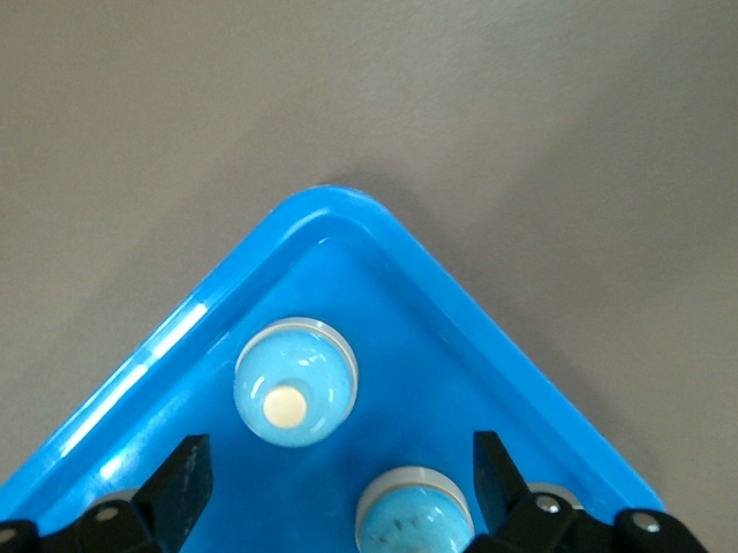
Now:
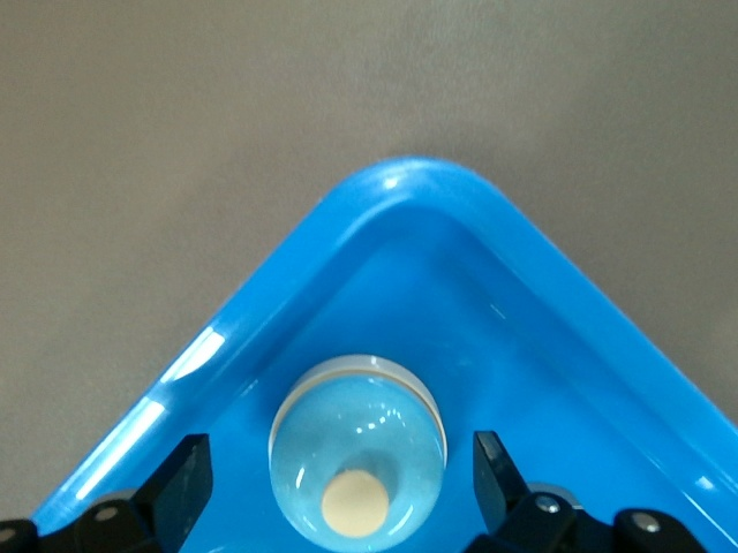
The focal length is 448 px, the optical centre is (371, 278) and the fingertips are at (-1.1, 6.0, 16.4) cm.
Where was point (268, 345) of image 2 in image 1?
[236, 307]
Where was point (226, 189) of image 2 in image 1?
[212, 197]
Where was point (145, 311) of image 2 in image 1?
[152, 281]
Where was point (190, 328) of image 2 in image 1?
[184, 294]
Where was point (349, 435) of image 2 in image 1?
[288, 366]
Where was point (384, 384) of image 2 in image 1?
[315, 336]
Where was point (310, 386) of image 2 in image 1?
[265, 334]
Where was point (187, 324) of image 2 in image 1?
[182, 290]
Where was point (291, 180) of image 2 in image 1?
[257, 194]
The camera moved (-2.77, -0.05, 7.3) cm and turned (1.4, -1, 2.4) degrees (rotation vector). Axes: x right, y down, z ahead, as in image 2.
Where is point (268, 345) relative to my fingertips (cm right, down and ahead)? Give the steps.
In image 1: (236, 307)
Lens distortion: small
With the camera's turn undone = (236, 307) rotated by (-1.4, 1, -2.4) degrees = (246, 323)
Shift in x = 246 − 268 = -22 px
Pixels from centre = 246 − 371 = -125 px
Depth = (focal length × move right − pixels from centre × move ahead) ÷ shift = (448 × (-2.77) − (-125) × 7.3) ÷ (-22) = (-1240.96 − (-912.5)) ÷ (-22) = -328.46 ÷ (-22) = 14.9 cm
Right of the camera = (x − centre x) × depth ÷ focal length = (268 − 371) × 14.9 ÷ 448 = -3.4 cm
Down from the camera = (y − centre y) × depth ÷ focal length = (345 − 278) × 14.9 ÷ 448 = 2.2 cm
Offset = (right, down, depth) − fingertips = (-3.4, 2.2, 14.9) − (-1.1, 6.0, 16.4) = (-2.3, -3.8, -1.5) cm
Would closing now pinch that exact spot? no
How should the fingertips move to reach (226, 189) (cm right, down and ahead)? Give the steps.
In image 1: (212, 197)
Lens distortion: small
With the camera's turn undone = (212, 197) rotated by (-1.4, 1, -2.4) degrees = (218, 215)
Shift in y = 215 − 189 = 26 px
Pixels from centre = 215 − 278 = -63 px
Depth = (focal length × move down − pixels from centre × move ahead) ÷ shift = (448 × (-0.05) − (-63) × 7.3) ÷ 26 = (-22.4 − (-459.9)) ÷ 26 = 437.5 ÷ 26 = 16.8 cm
Right of the camera = (x − centre x) × depth ÷ focal length = (226 − 371) × 16.8 ÷ 448 = -5.4 cm
Down from the camera = (y − centre y) × depth ÷ focal length = (189 − 278) × 16.8 ÷ 448 = -3.3 cm
Offset = (right, down, depth) − fingertips = (-5.4, -3.3, 16.8) − (-1.1, 6.0, 16.4) = (-4.3, -9.3, 0.4) cm
Would closing now pinch that exact spot? no
